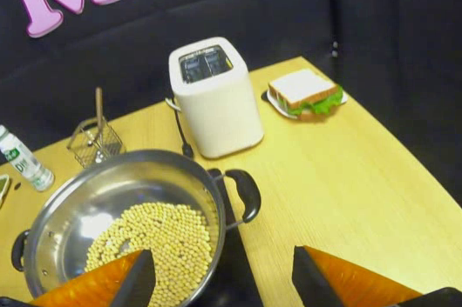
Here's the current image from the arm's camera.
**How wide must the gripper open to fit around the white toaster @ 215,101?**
~0.120 meters

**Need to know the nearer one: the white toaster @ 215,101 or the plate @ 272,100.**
the white toaster

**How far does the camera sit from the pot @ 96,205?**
~0.384 meters

